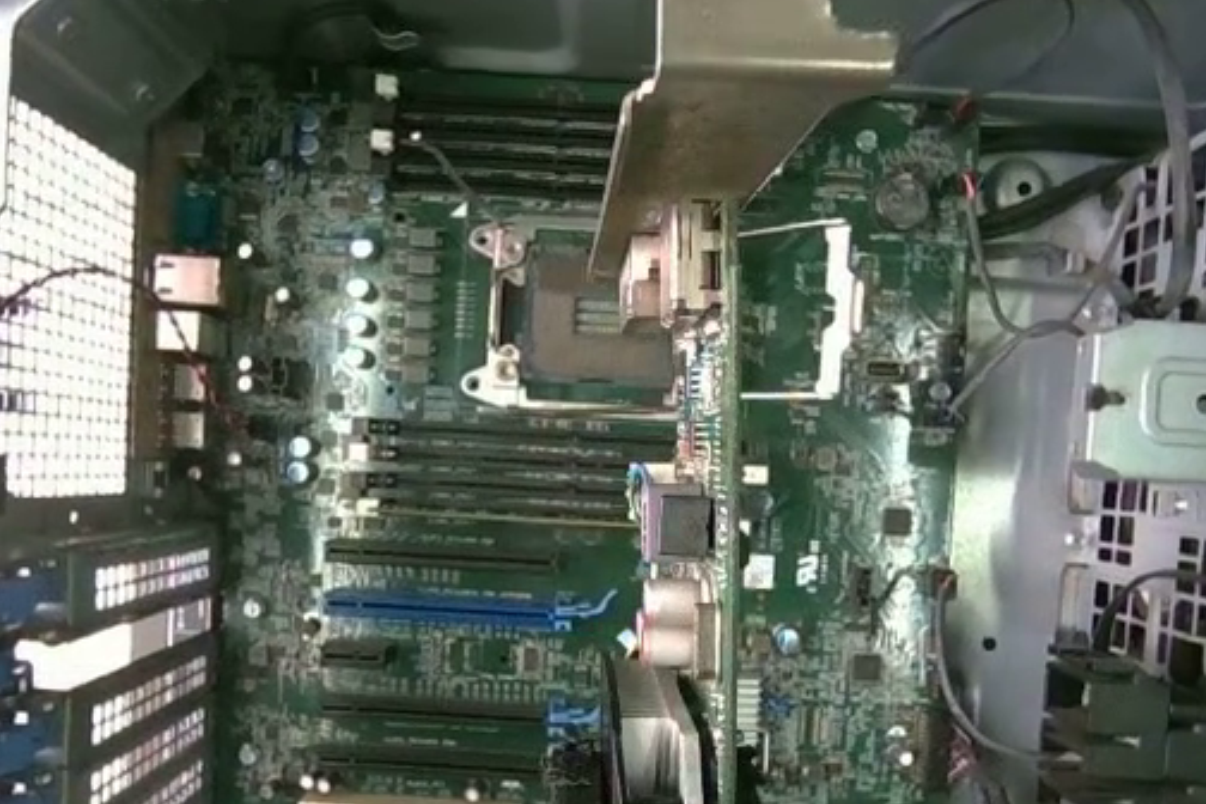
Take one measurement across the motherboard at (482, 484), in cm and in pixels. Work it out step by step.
True span ≈ 28.6 cm
Edge pixels: (224, 477), (948, 497)
Span in pixels = √((948 − 224)² + (497 − 477)²) = 724 px
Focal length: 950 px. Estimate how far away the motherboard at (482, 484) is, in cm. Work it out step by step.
Depth = focal length × true span ÷ span in pixels = 950 × 28.6 ÷ 724 = 37.5 cm
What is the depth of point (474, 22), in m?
0.332
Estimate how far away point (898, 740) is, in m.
0.375
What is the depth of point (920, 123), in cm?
36.4
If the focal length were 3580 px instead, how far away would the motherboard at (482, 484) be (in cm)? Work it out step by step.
Depth = focal length × true span ÷ span in pixels = 3580 × 28.6 ÷ 724 = 141.4 cm
